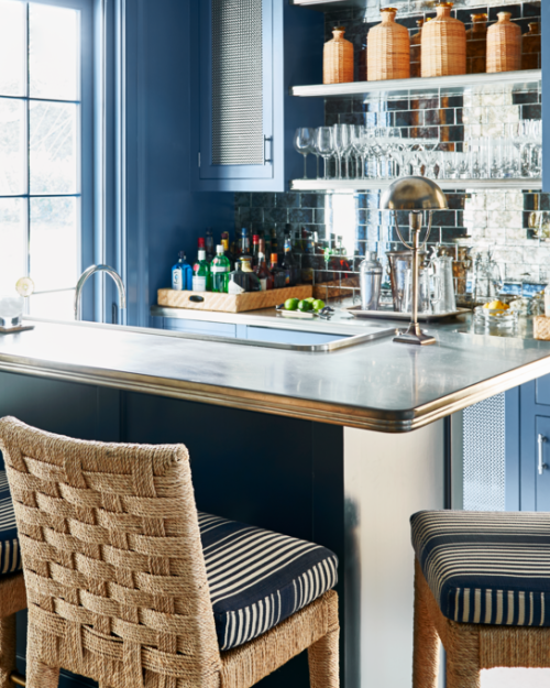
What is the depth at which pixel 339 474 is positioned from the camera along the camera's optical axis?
2.14m

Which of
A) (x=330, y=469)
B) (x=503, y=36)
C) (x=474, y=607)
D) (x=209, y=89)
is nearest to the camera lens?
(x=474, y=607)

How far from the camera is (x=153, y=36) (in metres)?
4.54

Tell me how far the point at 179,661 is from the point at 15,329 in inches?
53.1

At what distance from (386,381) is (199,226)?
2971mm

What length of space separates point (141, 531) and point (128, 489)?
7 centimetres

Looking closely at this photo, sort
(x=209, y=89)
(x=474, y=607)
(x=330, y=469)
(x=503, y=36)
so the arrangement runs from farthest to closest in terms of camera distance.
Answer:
1. (x=209, y=89)
2. (x=503, y=36)
3. (x=330, y=469)
4. (x=474, y=607)

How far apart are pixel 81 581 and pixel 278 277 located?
123 inches

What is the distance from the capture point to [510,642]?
1835mm

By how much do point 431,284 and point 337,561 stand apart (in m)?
2.09

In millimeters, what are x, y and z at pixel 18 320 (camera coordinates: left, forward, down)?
(721, 2826, -65)

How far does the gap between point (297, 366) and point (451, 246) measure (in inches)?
93.2

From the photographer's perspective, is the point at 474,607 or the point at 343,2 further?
the point at 343,2

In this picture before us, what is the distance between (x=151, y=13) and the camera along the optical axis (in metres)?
4.52

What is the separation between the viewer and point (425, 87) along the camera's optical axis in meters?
4.18

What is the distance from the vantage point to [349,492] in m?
2.15

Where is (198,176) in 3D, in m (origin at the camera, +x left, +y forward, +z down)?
(0.36, 4.80, -0.80)

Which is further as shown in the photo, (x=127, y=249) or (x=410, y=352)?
(x=127, y=249)

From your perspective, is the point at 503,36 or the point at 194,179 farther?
the point at 194,179

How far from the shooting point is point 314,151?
4506mm

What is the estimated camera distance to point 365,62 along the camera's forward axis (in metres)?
4.58

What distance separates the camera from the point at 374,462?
225 centimetres

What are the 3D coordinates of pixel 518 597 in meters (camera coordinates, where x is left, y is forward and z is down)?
(-0.42, 1.82, 0.44)
